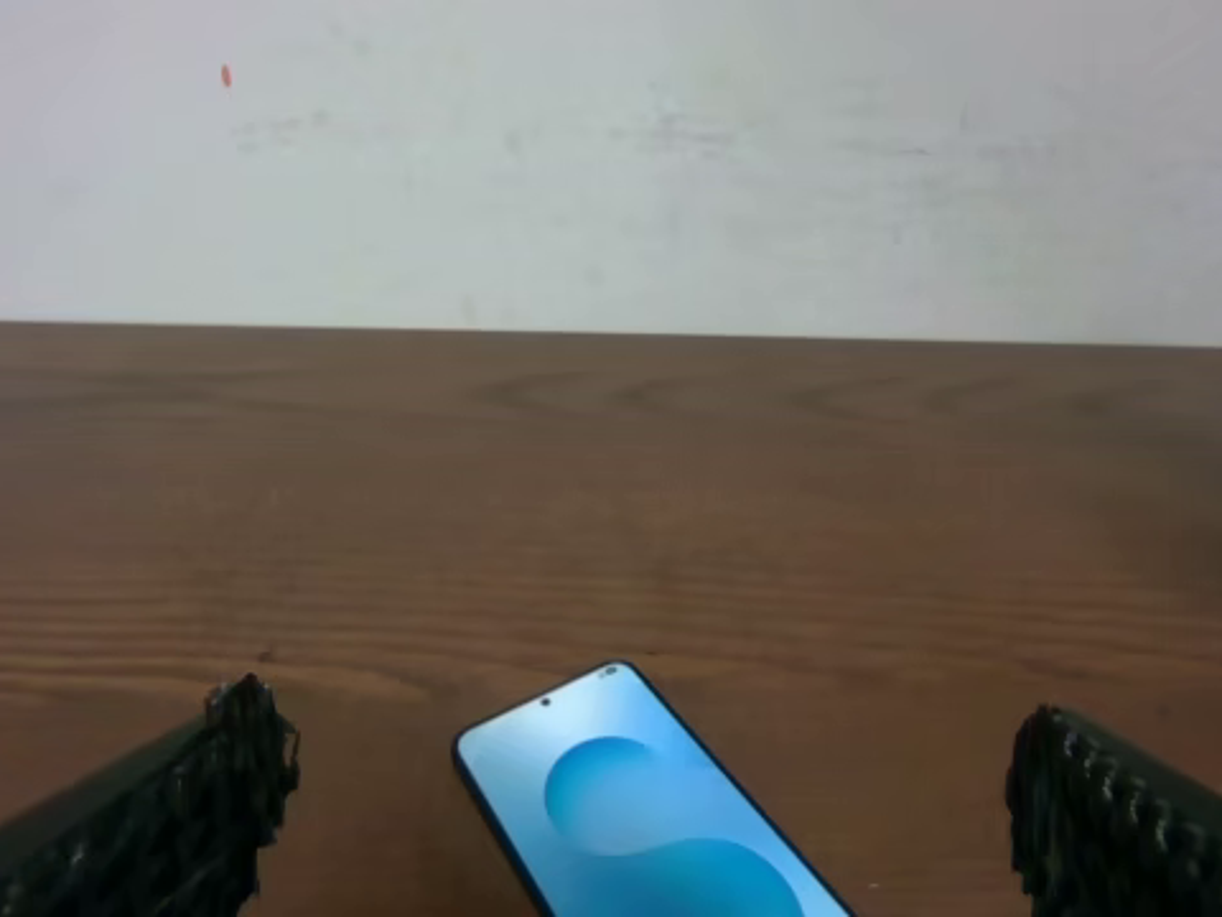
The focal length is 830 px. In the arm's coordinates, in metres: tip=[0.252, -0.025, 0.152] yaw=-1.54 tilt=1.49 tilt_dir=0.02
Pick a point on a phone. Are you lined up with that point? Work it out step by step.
Phone: pixel (635, 836)
Where the gripper would land if lowered straight down: below the picture
Offset right in the picture ≈ 0.005 m
Offset up in the picture ≈ 0.098 m
Picture right, in the arm's axes = (cos(yaw), sin(yaw)) = (cos(-1.54), sin(-1.54)) = (0.031, -1.000)
Picture up, in the arm's axes = (-sin(yaw), cos(yaw)) = (1.000, 0.031)
Move = offset right · picture right + offset up · picture up = 0.005 · (0.031, -1.000) + 0.098 · (1.000, 0.031) = (0.098, -0.002) m
Target = tip + move = (0.252, -0.025) + (0.098, -0.002) = (0.350, -0.027) m
Length of the move = √(0.098² + (-0.002)²) = 0.098 m
Lined up (within 0.02 m)? 0.098 ≥ 0.02, so no
